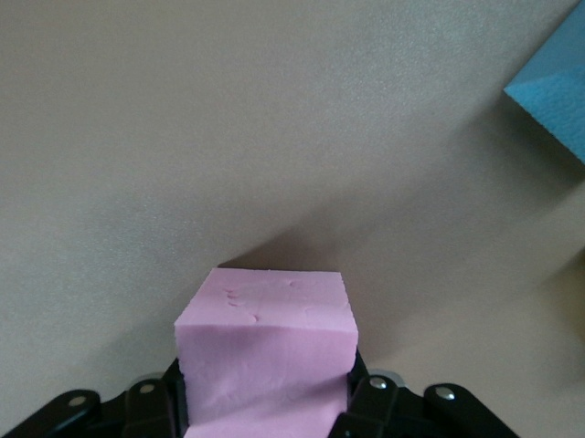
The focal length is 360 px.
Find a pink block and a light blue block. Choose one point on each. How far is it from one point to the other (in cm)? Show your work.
Pink block: at (267, 338), depth ≈ 11.9 cm
Light blue block: at (547, 87), depth ≈ 13.3 cm
Gap across the image ≈ 13.9 cm
Depth gap = 13.3 − 11.9 = 1.4 cm
Straight-line distance = √(gap across the image² + depth gap²) = √(13.9² + 1.4²) = 14.0 cm
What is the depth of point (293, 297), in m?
0.141
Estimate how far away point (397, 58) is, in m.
0.156
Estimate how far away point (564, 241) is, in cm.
16.9
